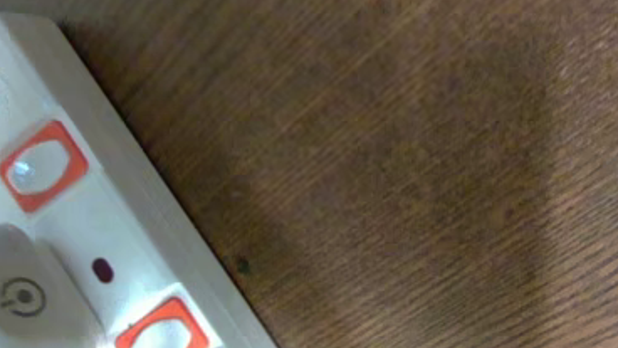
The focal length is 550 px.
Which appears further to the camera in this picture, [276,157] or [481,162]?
[276,157]

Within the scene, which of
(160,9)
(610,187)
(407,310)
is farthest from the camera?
(160,9)

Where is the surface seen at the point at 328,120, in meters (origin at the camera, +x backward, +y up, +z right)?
(-0.137, 0.013, 0.005)

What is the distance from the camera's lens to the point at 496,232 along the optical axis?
12.3 centimetres

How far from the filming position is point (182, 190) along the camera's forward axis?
0.159 m

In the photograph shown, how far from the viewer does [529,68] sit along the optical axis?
115 millimetres

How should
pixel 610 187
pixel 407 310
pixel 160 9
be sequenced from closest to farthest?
1. pixel 610 187
2. pixel 407 310
3. pixel 160 9

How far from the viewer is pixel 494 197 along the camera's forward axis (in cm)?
12.2

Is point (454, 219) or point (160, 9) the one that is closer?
point (454, 219)

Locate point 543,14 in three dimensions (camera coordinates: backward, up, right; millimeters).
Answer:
(-113, 34, 50)

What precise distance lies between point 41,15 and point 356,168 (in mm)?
111

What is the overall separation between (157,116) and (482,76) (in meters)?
0.091

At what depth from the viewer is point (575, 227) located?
0.116 meters

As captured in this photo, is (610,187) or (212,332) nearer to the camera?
(610,187)

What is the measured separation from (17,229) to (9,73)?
0.042 m

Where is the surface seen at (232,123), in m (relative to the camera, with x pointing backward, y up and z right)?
(-0.150, 0.013, -0.020)

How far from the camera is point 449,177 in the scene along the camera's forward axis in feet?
0.412

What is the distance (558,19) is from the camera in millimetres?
112

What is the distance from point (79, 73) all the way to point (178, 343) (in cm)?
8.1

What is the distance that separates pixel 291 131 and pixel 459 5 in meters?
0.051

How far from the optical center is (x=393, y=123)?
13.0 cm

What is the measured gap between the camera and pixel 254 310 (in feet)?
0.509

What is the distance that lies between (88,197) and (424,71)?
9.0 cm
